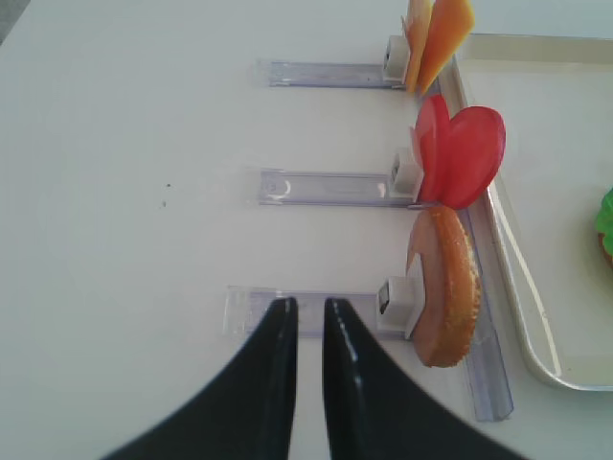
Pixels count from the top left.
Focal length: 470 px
* **viewer distance to pixel [13, 426]:** 0.284 meters
* **depth of pixel [448, 30]:** 0.407 meters
* **farther of pixel [30, 324] and the bench at [124, 193]:** the bench at [124, 193]
* **line length the bench at [124, 193] to pixel [556, 111]:** 0.404 meters
* **pixel [556, 111] depth estimate:** 0.455 meters
* **farther target (pixel [333, 318], pixel [29, 68]):** pixel [29, 68]
* **pixel [6, 270] distance from viewpoint:** 0.345 meters
